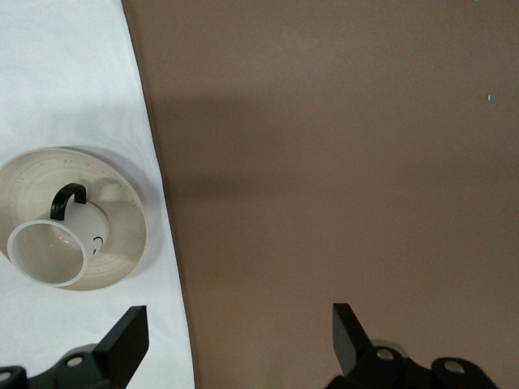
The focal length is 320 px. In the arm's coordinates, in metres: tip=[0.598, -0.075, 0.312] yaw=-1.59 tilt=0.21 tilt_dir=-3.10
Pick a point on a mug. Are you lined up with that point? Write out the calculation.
Mug: at (52, 246)
Going straight down, the gripper lands at: (248, 167)
Gap right in the image ≈ -0.293 m
Gap up in the image ≈ -0.108 m
Image right, in the arm's axes = (cos(yaw), sin(yaw)) = (cos(-1.59), sin(-1.59)) = (-0.019, -1.000)
Image up, in the arm's axes = (-sin(yaw), cos(yaw)) = (1.000, -0.019)
Move = gap right × image right + gap up × image up = -0.293 × (-0.019, -1.000) + (-0.108) × (1.000, -0.019) = (-0.102, 0.295) m
New position = tip + move = (0.598, -0.075) + (-0.102, 0.295) = (0.496, 0.220) m
Length of the move = √((-0.102)² + 0.295²) = 0.312 m
Lined up (within 0.02 m)? 0.312 ≥ 0.02, so no
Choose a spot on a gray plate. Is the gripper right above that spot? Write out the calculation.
Gray plate: at (122, 235)
Going straight down, the gripper lands at: (248, 167)
Gap right in the image ≈ -0.197 m
Gap up in the image ≈ -0.102 m
Image right, in the arm's axes = (cos(yaw), sin(yaw)) = (cos(-1.59), sin(-1.59)) = (-0.019, -1.000)
Image up, in the arm's axes = (-sin(yaw), cos(yaw)) = (1.000, -0.019)
Move = gap right × image right + gap up × image up = -0.197 × (-0.019, -1.000) + (-0.102) × (1.000, -0.019) = (-0.098, 0.199) m
New position = tip + move = (0.598, -0.075) + (-0.098, 0.199) = (0.500, 0.124) m
Length of the move = √((-0.098)² + 0.199²) = 0.222 m
Lined up (within 0.02 m)? 0.222 ≥ 0.02, so no
